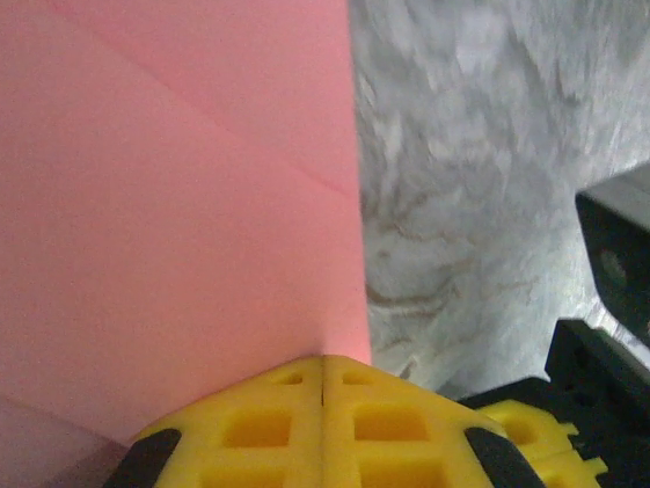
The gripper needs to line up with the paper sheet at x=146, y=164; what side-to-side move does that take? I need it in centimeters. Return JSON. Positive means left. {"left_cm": 2.1}
